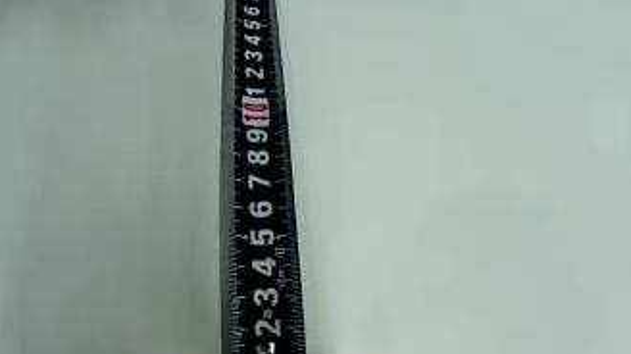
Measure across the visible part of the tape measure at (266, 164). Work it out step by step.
Real span ≈ 2.2 cm
Endpoints: (225, 165), (290, 164)
Apparent span = sqrt((290 - 225)^2 + (165 - 164)^2) = 65 px
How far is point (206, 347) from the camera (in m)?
0.132
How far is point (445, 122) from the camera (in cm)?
16.4
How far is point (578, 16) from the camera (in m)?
0.195
